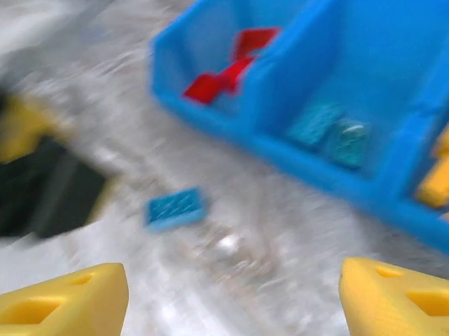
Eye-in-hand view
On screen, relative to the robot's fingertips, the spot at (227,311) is lower.
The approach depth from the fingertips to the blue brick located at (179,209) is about 0.232 m.
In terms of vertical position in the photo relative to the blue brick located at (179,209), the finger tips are further down.
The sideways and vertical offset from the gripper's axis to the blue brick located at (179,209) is 0.056 m left and 0.141 m down.
